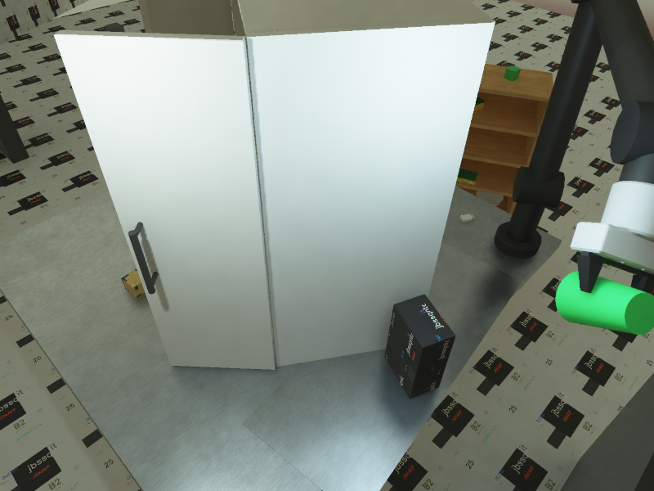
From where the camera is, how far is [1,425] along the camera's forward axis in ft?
5.485

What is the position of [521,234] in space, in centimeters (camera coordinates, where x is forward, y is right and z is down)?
(118.5, 46.6, -2.6)

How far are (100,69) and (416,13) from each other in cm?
37.6

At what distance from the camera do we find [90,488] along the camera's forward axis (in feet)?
5.023

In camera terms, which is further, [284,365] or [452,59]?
[284,365]

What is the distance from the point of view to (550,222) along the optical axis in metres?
2.487

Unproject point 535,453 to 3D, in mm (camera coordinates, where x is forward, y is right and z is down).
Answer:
(1635, 688, 686)

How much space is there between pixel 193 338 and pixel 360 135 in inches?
19.58

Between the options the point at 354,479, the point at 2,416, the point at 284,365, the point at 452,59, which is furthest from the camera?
the point at 2,416

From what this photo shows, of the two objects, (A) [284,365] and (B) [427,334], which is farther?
(A) [284,365]

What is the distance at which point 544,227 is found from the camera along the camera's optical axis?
2.463 metres

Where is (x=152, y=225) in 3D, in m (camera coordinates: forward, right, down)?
(0.719, -0.253, -0.029)

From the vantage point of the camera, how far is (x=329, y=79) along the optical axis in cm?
59.0

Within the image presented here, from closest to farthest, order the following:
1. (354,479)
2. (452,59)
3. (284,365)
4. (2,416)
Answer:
(452,59)
(354,479)
(284,365)
(2,416)

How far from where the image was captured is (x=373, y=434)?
0.881 metres

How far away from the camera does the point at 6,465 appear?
1.576m

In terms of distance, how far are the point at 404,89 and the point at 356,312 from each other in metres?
0.432

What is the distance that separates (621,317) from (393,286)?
371 millimetres

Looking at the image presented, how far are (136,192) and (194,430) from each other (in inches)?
17.73

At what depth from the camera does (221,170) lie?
2.128 ft

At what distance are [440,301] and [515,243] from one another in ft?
0.848

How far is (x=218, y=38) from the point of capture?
21.01 inches

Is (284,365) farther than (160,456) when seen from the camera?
Yes
